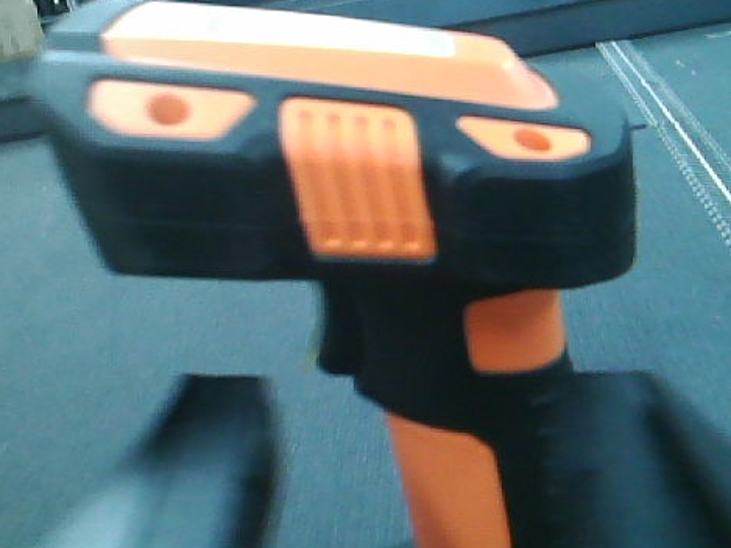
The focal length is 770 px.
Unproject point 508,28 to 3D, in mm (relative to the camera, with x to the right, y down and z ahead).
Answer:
(132, -226, 691)

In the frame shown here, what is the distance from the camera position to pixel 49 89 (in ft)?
0.398

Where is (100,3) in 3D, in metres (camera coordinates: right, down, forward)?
(-0.049, -0.050, 0.143)

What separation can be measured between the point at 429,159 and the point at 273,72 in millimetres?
31

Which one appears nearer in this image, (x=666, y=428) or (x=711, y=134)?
(x=666, y=428)

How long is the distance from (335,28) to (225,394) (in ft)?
0.234

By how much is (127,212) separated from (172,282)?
0.345 m

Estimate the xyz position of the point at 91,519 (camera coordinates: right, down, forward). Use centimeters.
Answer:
(-3.0, 2.7, 9.0)

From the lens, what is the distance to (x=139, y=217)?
0.400 feet

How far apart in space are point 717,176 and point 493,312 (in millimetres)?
330

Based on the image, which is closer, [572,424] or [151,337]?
[572,424]

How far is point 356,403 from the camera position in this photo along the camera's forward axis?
1.054 feet

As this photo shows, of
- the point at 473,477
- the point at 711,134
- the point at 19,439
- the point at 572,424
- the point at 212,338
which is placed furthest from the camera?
the point at 711,134

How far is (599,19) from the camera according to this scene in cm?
67.6

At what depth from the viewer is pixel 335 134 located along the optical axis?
122mm

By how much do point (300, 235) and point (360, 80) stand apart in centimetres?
2.9

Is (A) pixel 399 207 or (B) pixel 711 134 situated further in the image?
(B) pixel 711 134

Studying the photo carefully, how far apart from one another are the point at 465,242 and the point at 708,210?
31.6cm

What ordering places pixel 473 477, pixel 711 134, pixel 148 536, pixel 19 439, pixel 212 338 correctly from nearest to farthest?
pixel 148 536 → pixel 473 477 → pixel 19 439 → pixel 212 338 → pixel 711 134

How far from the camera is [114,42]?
0.424 feet

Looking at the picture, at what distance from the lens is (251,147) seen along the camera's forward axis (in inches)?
4.67

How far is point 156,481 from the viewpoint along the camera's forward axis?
3.75 inches

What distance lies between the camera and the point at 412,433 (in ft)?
0.553
